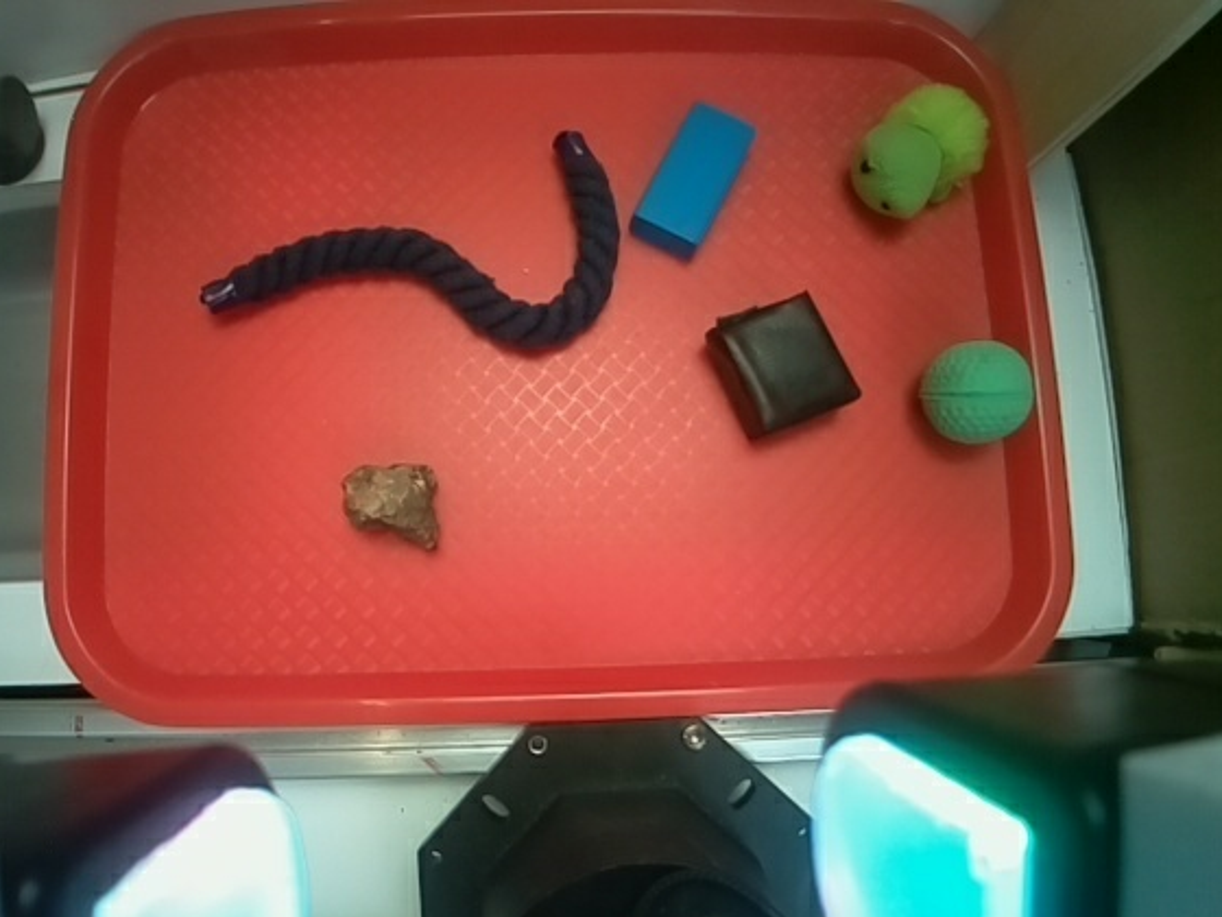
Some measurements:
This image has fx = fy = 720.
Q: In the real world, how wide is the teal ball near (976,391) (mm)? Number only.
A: 42
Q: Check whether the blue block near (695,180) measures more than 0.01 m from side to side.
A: Yes
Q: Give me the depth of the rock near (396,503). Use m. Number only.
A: 0.27
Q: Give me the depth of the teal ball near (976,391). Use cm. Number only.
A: 26
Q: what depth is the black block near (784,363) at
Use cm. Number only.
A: 27
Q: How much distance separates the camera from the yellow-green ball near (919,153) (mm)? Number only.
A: 268
